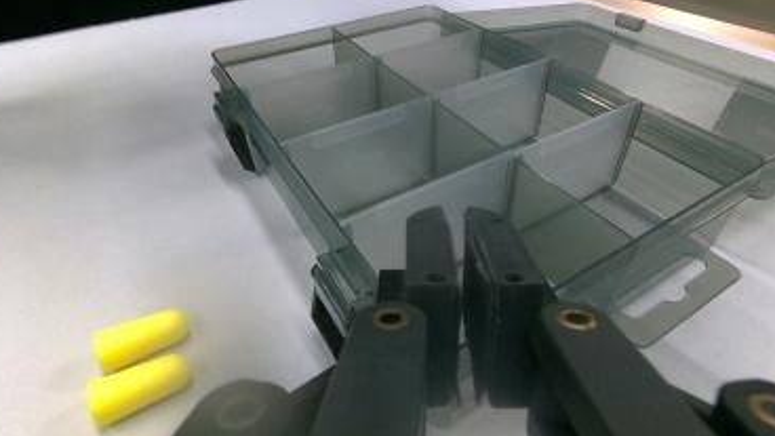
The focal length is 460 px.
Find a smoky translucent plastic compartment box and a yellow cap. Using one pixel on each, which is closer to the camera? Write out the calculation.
Smoky translucent plastic compartment box: at (559, 116), depth ≈ 21.3 cm
Yellow cap: at (127, 390), depth ≈ 12.2 cm
Depths: 12.2 < 21.3
Closer to the camera: yellow cap
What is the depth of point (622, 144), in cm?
18.2
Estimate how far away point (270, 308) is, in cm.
15.6
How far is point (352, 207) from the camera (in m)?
0.186
